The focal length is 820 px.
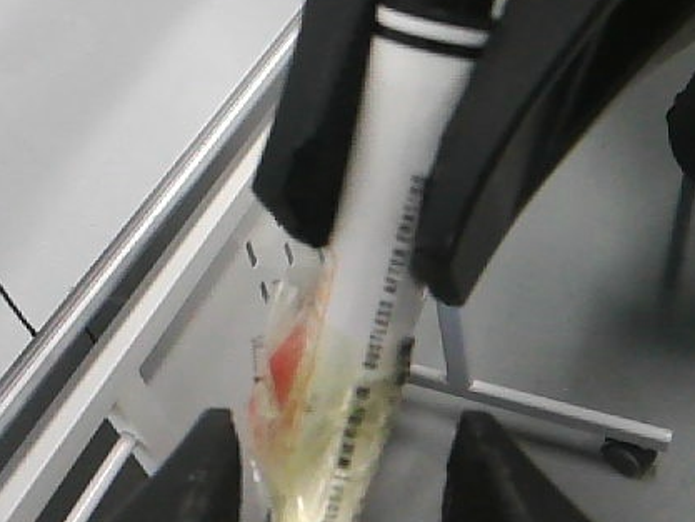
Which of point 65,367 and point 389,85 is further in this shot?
point 65,367

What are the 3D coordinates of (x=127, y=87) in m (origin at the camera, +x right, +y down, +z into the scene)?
(-0.109, -0.086, 0.404)

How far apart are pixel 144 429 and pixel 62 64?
0.211m

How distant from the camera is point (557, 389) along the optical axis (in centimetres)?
127.4

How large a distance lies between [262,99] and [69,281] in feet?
0.615

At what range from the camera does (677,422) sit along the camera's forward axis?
1.211 meters

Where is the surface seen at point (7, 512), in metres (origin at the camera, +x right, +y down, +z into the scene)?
(-0.157, 0.116, 0.387)

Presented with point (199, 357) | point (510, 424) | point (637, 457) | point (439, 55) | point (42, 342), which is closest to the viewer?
point (439, 55)

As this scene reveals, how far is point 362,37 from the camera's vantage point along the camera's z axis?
0.103 m

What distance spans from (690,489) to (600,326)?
290 mm

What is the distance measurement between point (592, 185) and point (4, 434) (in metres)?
1.341

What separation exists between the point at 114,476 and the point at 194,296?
0.370 feet

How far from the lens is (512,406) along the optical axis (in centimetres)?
123.2

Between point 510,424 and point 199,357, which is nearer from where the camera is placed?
point 199,357

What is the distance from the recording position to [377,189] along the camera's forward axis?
0.347ft

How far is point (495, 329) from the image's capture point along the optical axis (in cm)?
136.2

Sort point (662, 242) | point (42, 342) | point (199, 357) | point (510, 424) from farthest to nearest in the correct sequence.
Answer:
point (662, 242)
point (510, 424)
point (199, 357)
point (42, 342)

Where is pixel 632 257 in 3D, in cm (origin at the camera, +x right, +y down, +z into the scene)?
(49.0, -0.6, 142.1)

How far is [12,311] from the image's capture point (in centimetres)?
36.5

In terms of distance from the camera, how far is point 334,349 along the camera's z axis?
11.6cm

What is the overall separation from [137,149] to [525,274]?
3.588 ft

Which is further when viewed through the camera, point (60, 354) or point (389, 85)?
point (60, 354)

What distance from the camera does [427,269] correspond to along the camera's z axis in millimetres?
105
